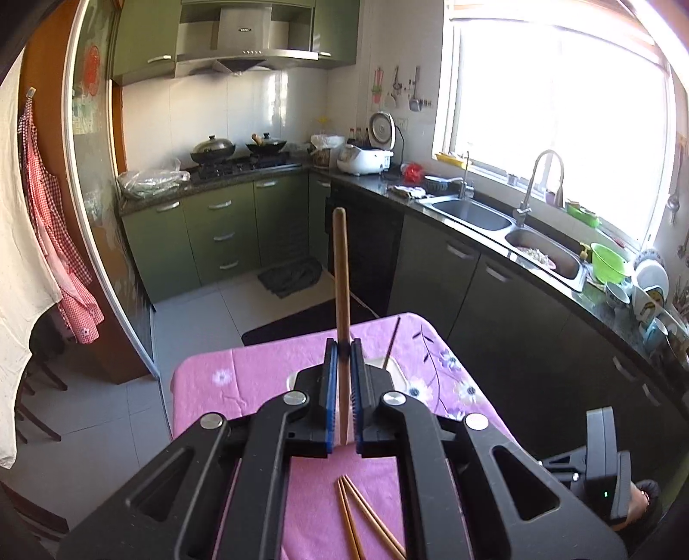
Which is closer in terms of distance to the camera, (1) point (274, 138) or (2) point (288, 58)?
(2) point (288, 58)

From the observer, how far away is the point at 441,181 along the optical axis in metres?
1.262

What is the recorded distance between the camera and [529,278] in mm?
720

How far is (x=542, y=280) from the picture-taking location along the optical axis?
0.678 meters

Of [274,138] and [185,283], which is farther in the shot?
[274,138]

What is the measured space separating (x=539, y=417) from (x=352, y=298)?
1312 millimetres

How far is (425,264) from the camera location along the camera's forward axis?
1.123 m

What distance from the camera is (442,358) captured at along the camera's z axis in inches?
21.10

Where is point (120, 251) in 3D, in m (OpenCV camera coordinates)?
(-1.231, -0.170, 1.084)

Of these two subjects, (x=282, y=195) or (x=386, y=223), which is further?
(x=282, y=195)

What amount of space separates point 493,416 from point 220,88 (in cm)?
232.5

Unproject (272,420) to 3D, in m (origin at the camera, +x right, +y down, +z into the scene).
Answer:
(-0.020, 0.040, 0.068)

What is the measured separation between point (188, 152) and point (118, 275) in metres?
1.096

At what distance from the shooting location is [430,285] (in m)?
1.135

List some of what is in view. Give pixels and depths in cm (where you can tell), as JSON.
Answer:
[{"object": "green kitchen cabinets", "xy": [223, 235], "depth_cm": 159.2}, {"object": "wooden chopstick", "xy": [341, 276]}]

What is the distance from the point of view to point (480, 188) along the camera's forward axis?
4.246 feet

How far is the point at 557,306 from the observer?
64.5cm

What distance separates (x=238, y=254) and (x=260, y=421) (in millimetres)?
1820
